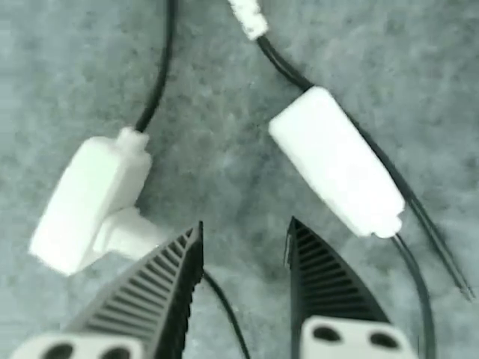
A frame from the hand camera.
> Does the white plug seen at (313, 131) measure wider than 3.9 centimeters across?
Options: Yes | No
No
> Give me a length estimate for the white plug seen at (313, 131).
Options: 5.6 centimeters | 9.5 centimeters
5.6 centimeters
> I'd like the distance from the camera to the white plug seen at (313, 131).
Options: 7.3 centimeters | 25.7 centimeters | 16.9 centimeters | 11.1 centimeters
11.1 centimeters
